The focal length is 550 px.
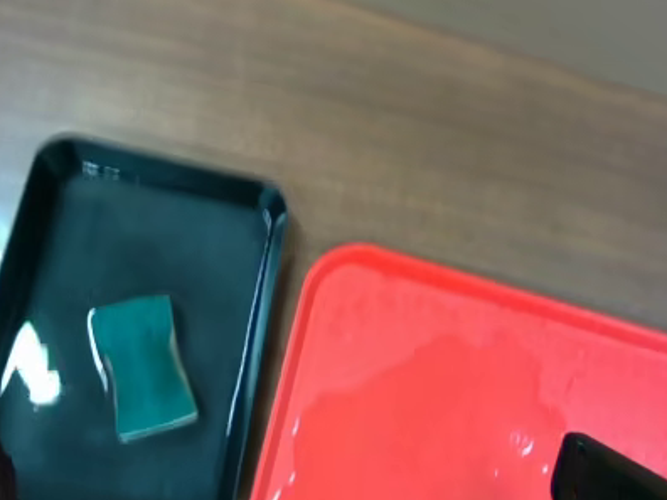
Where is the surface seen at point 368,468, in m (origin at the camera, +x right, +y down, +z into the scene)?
(0.025, 0.165, 0.409)

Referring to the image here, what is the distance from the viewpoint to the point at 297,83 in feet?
1.576

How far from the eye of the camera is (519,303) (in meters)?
0.465

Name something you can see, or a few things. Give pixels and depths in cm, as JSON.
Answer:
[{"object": "sponge", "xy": [144, 367], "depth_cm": 35.6}, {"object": "bin", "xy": [64, 253], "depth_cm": 39.3}]

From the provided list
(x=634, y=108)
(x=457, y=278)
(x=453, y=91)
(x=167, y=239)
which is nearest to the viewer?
(x=167, y=239)

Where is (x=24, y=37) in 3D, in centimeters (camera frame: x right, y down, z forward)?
(-25.6, -17.6, 43.4)

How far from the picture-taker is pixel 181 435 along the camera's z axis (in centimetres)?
38.2

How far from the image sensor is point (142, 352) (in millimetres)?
360

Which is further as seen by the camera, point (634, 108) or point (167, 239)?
point (634, 108)

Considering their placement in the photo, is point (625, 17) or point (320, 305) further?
point (625, 17)

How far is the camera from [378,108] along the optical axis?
0.492 metres

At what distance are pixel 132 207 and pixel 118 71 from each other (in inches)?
4.81

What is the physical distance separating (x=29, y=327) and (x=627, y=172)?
0.533 metres

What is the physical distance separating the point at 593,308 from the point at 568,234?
6.8 cm

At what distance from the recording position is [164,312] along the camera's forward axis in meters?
0.375

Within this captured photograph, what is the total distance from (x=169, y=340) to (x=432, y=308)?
0.211m

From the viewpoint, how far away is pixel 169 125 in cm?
44.3

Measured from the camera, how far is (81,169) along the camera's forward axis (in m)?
0.408
